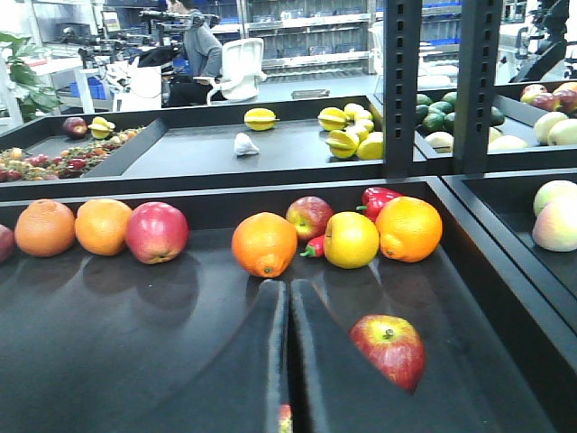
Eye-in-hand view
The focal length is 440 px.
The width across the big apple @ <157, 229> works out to 93 mm.
